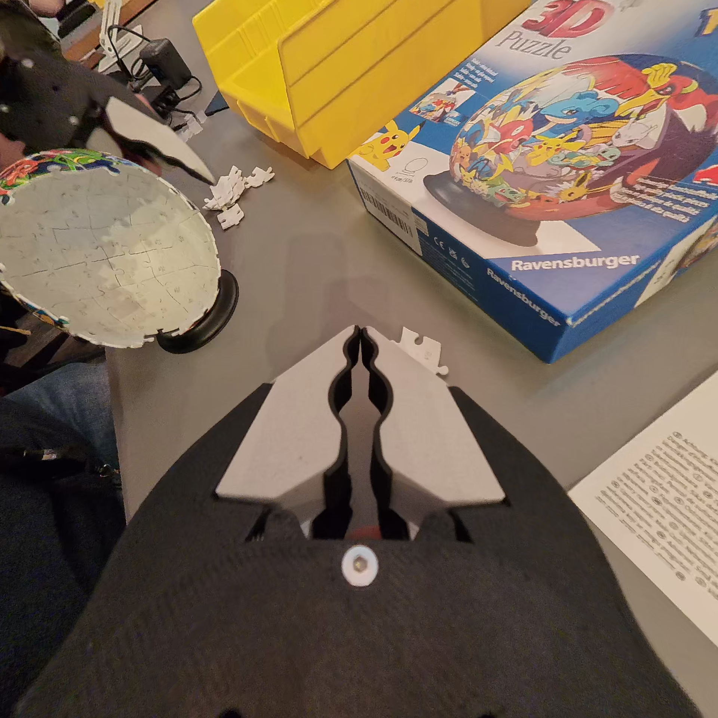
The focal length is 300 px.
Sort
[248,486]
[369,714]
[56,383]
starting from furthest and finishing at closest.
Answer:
[56,383], [248,486], [369,714]

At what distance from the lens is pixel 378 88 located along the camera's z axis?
272 mm

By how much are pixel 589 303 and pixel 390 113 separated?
0.28 meters

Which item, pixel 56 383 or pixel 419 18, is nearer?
pixel 419 18

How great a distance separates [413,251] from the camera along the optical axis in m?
0.23

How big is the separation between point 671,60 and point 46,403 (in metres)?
0.55

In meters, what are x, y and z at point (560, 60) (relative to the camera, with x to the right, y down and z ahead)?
(0.122, -0.181, 0.182)

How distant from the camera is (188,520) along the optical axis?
0.195 feet

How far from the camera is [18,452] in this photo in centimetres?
22.6

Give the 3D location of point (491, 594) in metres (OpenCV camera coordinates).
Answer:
(0.021, 0.036, 0.047)

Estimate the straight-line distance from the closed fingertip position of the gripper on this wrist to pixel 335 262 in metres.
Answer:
0.12

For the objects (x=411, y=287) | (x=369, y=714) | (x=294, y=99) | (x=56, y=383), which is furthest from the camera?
(x=56, y=383)

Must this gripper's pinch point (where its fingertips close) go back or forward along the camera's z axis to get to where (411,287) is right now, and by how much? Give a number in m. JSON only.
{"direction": "forward", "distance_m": 0.060}

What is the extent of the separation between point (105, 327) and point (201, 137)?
15.23 inches

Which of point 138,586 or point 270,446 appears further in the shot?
point 270,446

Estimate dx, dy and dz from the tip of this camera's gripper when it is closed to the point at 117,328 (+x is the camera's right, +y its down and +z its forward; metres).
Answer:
(-0.186, -0.008, 0.080)

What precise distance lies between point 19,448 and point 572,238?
391mm

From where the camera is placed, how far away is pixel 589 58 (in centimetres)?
17.4

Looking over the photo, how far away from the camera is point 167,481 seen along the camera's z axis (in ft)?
0.22

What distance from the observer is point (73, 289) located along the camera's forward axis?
0.21 metres

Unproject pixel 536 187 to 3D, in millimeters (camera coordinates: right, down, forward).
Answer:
(90, -88, 154)

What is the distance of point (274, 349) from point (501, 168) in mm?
186

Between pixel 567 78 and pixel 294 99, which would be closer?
pixel 567 78

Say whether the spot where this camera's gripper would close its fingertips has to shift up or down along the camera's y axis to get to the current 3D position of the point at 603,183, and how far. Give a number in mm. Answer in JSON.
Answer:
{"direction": "up", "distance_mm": 68}

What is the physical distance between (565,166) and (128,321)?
1.005 ft

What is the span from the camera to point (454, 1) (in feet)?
0.85

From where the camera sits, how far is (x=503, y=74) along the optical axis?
195mm
